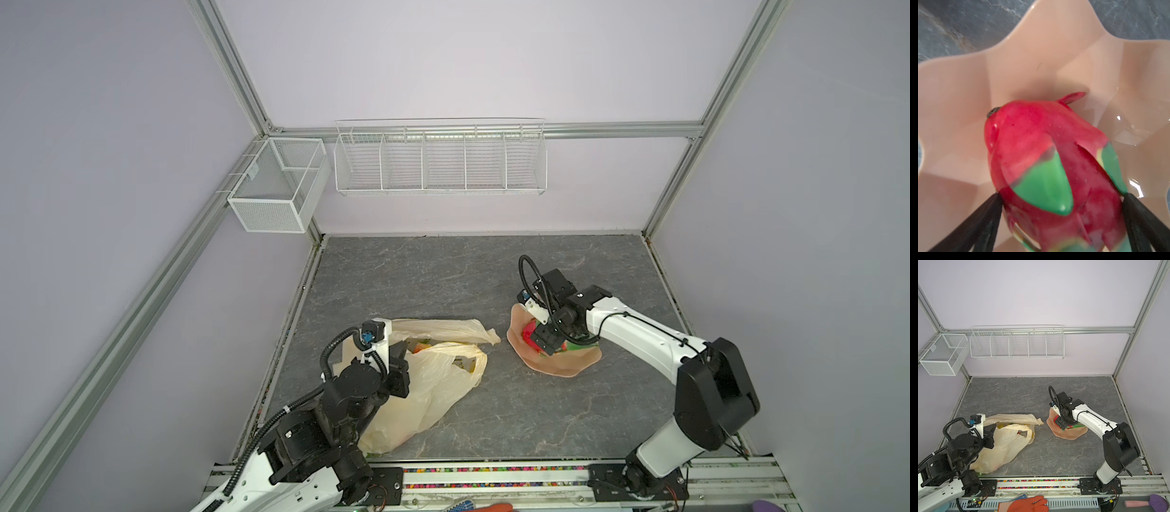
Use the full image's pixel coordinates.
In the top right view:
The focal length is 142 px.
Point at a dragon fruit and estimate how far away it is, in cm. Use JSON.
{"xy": [1032, 142], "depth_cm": 7.3}
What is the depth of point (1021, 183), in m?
0.068
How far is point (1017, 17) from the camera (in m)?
0.138
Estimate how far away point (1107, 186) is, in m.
0.083
